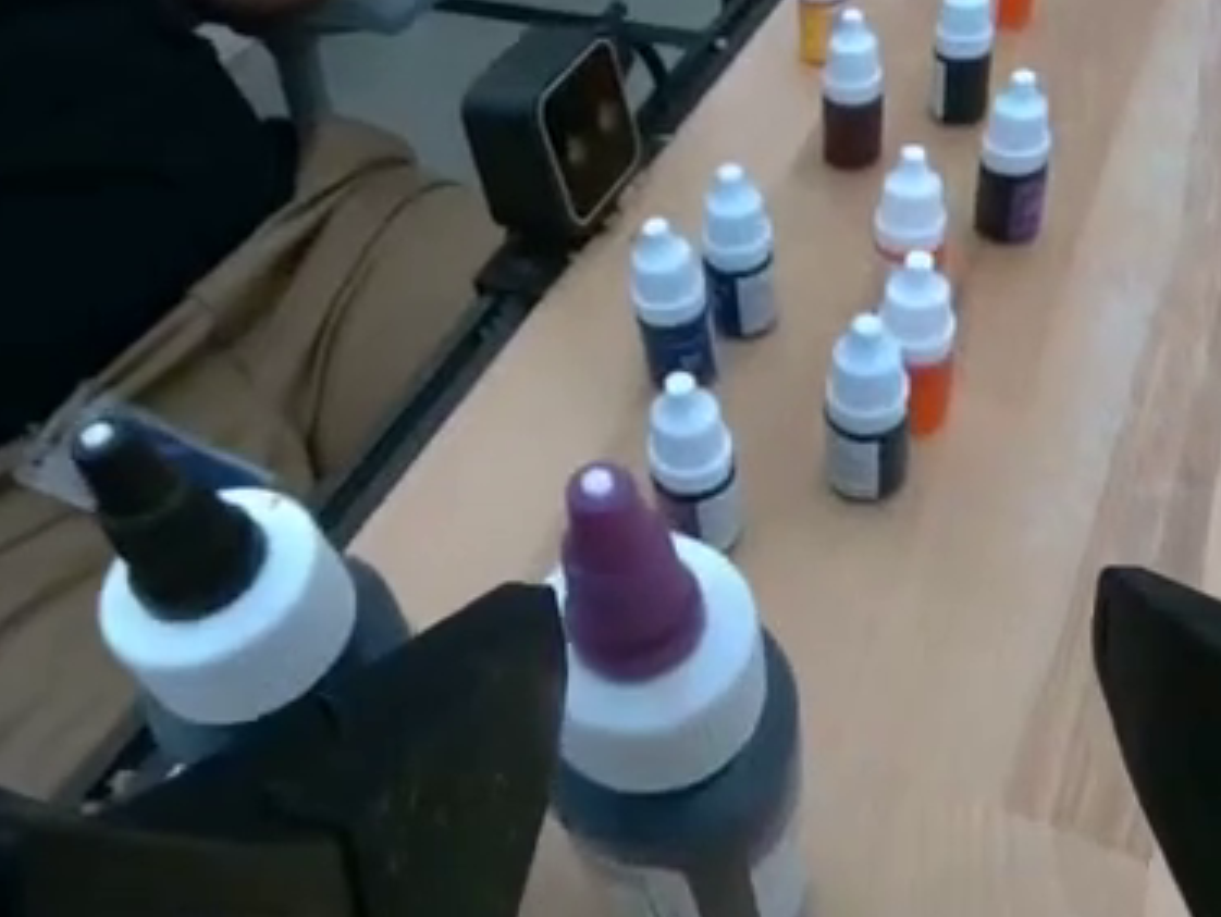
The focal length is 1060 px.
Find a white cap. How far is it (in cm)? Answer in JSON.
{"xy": [1023, 132], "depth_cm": 28.1}
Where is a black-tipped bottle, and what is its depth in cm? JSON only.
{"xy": [246, 615], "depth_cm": 12.5}
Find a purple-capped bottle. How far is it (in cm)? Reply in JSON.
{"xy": [680, 719], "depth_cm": 11.2}
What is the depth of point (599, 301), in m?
0.30
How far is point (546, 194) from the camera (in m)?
0.30
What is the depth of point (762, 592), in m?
0.23
